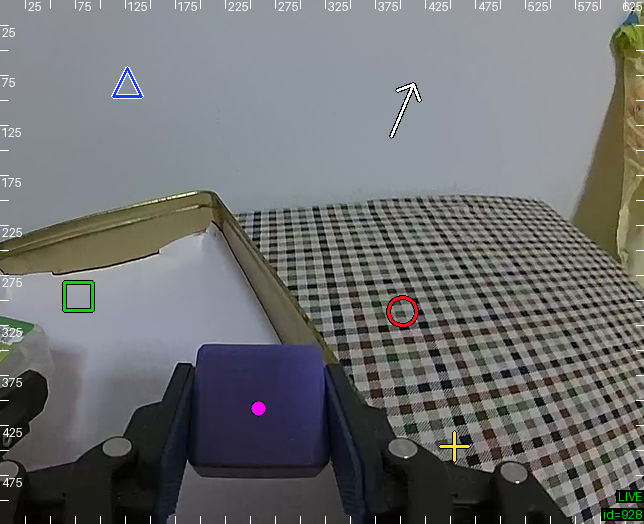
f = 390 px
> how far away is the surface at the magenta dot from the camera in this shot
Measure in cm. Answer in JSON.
{"estimate_cm": 9.8}
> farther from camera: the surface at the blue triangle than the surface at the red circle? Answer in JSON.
{"estimate": true}
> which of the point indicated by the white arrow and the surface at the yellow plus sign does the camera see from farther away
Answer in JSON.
{"estimate": "point indicated by the white arrow"}
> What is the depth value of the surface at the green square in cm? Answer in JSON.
{"estimate_cm": 24.5}
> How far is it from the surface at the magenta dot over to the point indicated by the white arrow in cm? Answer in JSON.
{"estimate_cm": 36.8}
